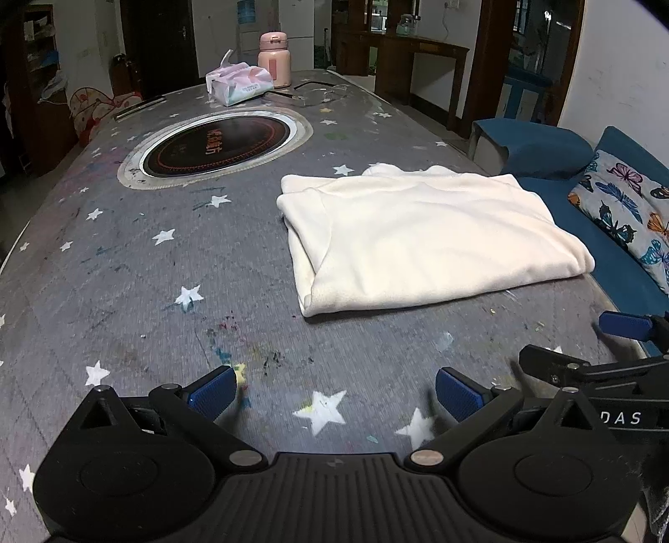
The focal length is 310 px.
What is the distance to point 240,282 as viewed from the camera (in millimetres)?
221

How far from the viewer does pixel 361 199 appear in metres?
0.26

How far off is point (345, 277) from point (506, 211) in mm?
182

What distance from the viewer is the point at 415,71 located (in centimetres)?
232.4

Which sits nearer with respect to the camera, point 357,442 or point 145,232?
point 357,442

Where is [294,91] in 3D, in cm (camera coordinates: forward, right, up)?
(59.3, -9.5, 45.9)

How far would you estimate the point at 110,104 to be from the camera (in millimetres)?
2303

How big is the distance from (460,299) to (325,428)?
133 mm

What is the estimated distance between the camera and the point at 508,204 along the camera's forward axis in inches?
10.64

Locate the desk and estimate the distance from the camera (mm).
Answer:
[125,259], 237 mm

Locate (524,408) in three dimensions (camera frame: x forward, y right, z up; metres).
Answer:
(0.083, 0.061, -0.037)

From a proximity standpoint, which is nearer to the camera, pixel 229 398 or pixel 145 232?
pixel 229 398

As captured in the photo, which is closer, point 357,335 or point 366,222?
point 357,335

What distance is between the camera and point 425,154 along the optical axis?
1.232 feet

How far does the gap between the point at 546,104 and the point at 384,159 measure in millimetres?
3334

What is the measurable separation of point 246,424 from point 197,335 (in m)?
0.07

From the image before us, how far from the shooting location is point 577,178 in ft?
3.41

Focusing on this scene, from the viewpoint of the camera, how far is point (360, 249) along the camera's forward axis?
21.0 centimetres
